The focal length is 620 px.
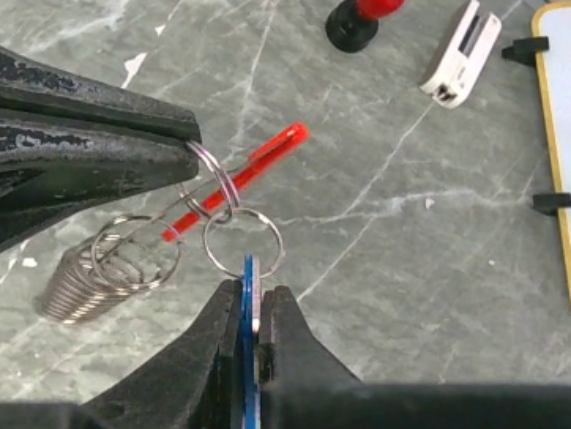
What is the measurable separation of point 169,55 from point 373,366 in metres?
0.283

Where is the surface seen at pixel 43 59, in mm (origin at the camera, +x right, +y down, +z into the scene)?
(-171, -110, 438)

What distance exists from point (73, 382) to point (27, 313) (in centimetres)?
5.4

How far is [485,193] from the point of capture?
54.7cm

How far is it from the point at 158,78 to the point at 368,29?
176mm

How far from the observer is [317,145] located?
0.500 m

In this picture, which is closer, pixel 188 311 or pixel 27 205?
pixel 27 205

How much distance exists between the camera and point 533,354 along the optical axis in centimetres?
52.8

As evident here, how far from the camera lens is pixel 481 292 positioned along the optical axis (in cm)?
52.2

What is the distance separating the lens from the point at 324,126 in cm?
50.5

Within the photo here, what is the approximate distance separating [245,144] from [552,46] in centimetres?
30.6

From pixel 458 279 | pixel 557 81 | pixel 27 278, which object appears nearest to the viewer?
pixel 27 278

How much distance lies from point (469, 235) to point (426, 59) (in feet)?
0.535

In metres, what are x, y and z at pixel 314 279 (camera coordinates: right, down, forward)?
(0.022, 0.050, 0.472)

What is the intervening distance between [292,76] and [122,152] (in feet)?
1.298

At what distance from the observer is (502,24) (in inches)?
23.66

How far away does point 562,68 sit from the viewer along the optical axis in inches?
22.10

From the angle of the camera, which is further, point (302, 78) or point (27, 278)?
point (302, 78)

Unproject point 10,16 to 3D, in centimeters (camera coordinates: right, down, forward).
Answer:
(-19.5, -14.0, 43.6)

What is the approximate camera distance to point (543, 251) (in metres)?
0.555

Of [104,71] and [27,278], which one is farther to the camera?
[104,71]

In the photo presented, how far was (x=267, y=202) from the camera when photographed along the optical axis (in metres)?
0.473

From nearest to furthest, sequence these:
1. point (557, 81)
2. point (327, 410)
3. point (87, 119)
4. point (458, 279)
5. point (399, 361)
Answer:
point (327, 410), point (87, 119), point (399, 361), point (458, 279), point (557, 81)
